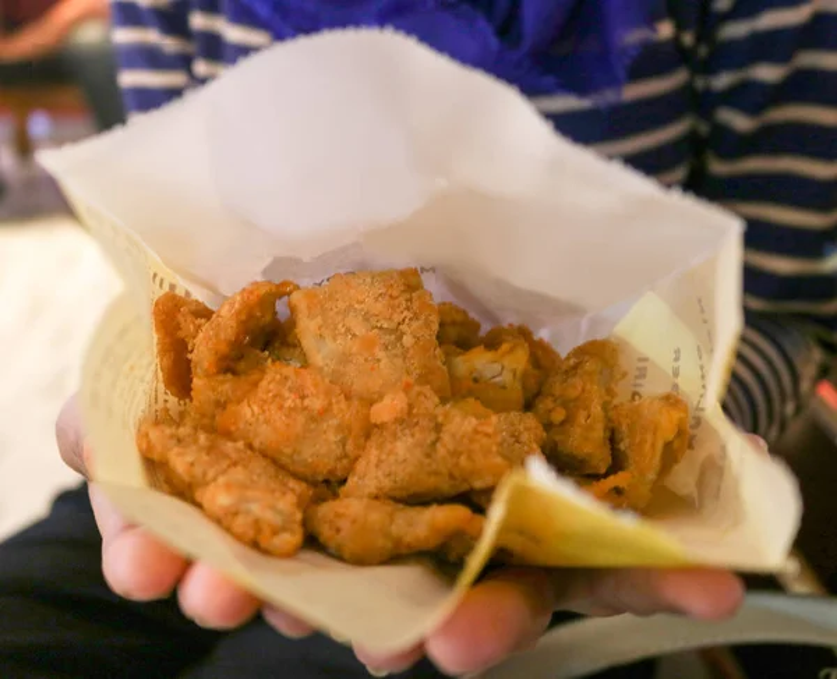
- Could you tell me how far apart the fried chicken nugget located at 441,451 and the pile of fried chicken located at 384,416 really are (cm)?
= 1.6
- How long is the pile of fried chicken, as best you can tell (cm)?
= 12.3
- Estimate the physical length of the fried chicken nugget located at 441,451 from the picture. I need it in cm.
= 4.3
